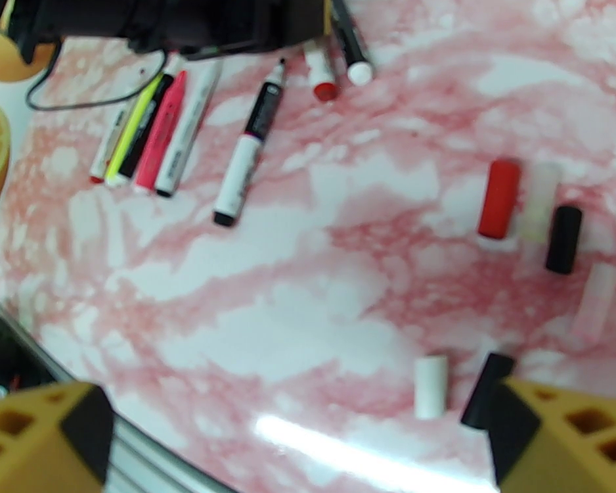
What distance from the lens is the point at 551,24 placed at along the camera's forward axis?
0.21 meters

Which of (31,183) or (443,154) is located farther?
(31,183)

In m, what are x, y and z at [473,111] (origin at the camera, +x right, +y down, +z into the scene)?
(0.095, -0.075, 0.230)

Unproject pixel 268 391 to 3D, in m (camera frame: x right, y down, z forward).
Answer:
(-0.023, 0.088, 0.255)

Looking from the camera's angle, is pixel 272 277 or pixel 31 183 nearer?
pixel 272 277

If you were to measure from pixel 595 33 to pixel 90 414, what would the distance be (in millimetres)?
298

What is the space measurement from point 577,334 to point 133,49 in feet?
0.86

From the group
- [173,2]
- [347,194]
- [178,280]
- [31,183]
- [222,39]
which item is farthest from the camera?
[31,183]

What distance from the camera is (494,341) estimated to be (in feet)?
0.65

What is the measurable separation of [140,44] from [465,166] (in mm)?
186

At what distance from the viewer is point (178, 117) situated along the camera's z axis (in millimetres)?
362

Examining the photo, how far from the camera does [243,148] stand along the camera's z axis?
294mm

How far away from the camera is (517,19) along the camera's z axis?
0.22 metres

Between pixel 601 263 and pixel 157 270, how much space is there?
301 mm

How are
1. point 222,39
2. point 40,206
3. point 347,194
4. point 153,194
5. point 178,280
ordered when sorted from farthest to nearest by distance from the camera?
point 40,206 > point 153,194 > point 178,280 > point 347,194 > point 222,39

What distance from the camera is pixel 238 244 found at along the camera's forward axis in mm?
294

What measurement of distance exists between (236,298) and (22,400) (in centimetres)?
21.0

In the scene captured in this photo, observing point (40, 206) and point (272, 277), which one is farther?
point (40, 206)

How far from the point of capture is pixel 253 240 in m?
0.29

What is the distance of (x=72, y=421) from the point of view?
0.08m

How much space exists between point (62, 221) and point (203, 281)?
245 millimetres

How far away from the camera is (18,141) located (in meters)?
0.65

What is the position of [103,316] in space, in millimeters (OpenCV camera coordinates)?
(-180, 65, 354)
